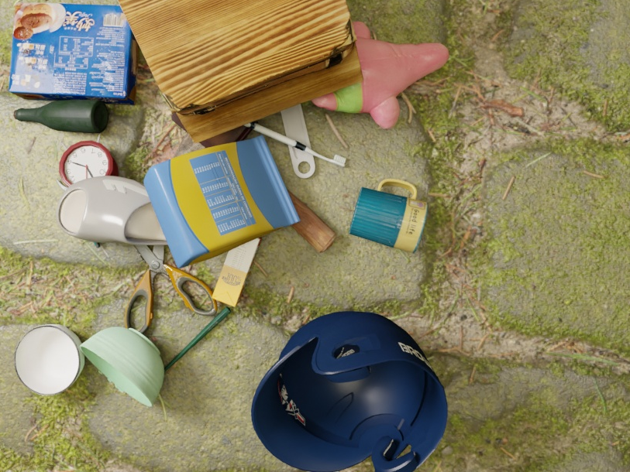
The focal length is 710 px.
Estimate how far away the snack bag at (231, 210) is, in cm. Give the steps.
Endpoints: (158, 223), (280, 172)
Real size ≈ 20.2 cm
Size in the image = √((280 - 158)² + (223 - 172)²) = 132 px
Distance = focal length · real size / size in the image = 710 · 20.2 / 132 = 108.7 cm
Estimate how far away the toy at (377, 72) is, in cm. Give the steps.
Endpoints: (428, 43), (384, 129)
Real size ≈ 15.3 cm
Size in the image = √((428 - 384)² + (129 - 43)²) = 97 px
Distance = focal length · real size / size in the image = 710 · 15.3 / 97 = 112.0 cm
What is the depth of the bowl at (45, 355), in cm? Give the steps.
Endpoints: (49, 324), (49, 395)
Real size ≈ 11.9 cm
Size in the image = 395 - 324 = 71 px
Distance = focal length · real size / size in the image = 710 · 11.9 / 71 = 119.0 cm
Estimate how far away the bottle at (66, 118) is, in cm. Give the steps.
Endpoints: (13, 112), (108, 117)
Real size ≈ 16.2 cm
Size in the image = √((108 - 13)² + (117 - 112)²) = 95 px
Distance = focal length · real size / size in the image = 710 · 16.2 / 95 = 121.1 cm
